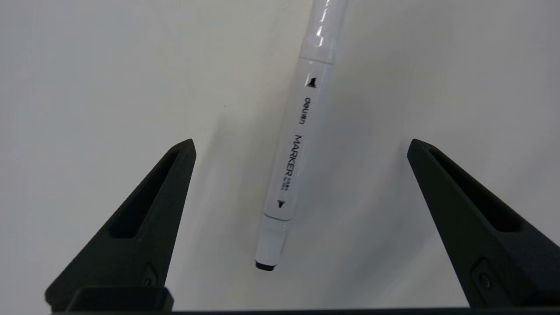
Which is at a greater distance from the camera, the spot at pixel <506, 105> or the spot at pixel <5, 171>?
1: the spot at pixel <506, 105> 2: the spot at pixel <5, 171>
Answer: 2
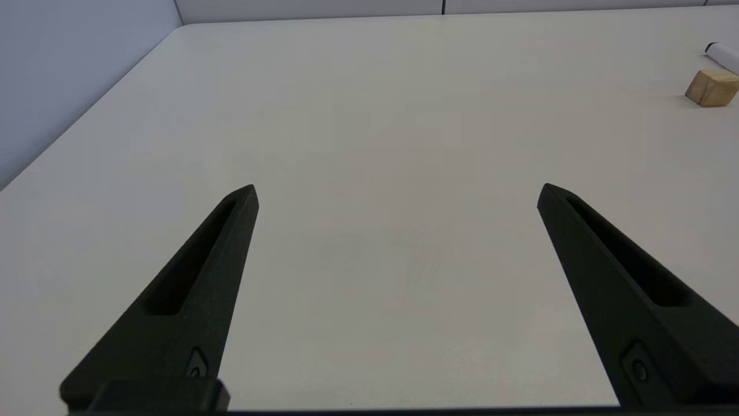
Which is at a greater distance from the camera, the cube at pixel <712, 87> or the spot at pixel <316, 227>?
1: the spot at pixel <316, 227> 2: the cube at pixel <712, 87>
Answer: 2
